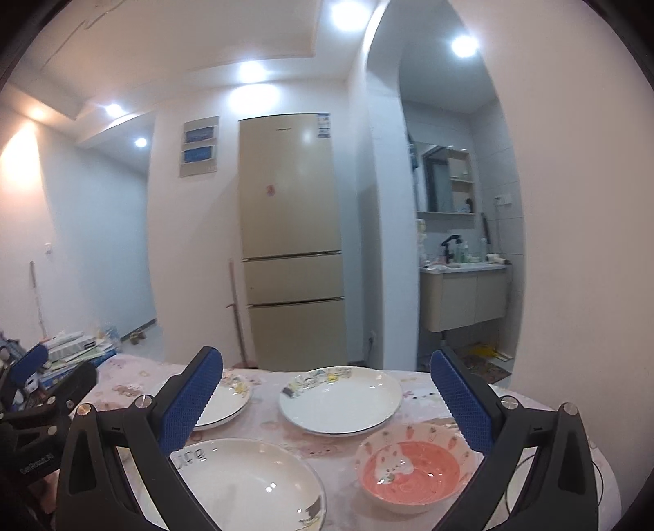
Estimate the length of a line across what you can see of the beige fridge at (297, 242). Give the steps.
Real size ≈ 50.6 cm
Endpoints: (242, 246), (340, 239)
Size in the image = √((340 - 242)² + (246 - 239)²) = 98 px
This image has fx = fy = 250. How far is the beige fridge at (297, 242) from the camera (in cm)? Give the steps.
Distance from the camera = focal length · real size / size in the image = 250 · 50.6 / 98 = 129.1 cm
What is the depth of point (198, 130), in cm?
155.3
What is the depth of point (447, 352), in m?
0.09
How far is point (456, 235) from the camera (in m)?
1.67
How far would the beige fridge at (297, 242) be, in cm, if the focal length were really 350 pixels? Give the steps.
Distance from the camera = focal length · real size / size in the image = 350 · 50.6 / 98 = 180.7 cm
